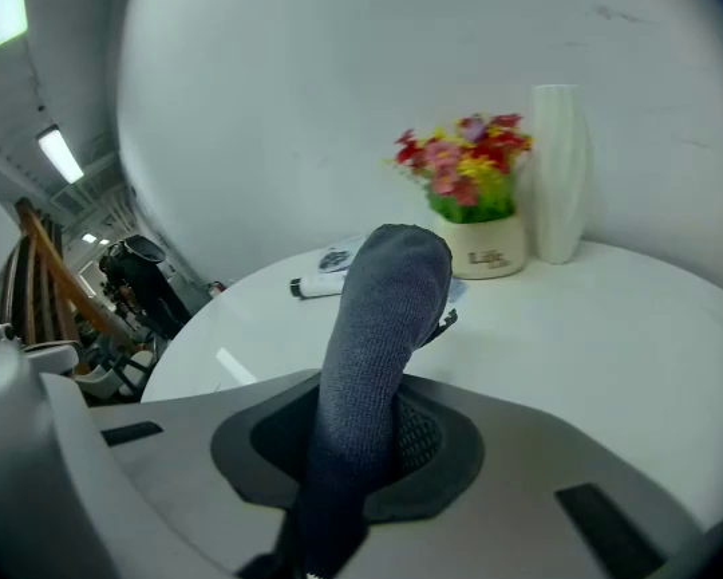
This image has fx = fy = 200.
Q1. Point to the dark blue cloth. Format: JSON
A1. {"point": [374, 337]}

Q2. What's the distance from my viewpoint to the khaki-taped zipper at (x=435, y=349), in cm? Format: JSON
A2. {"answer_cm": null}

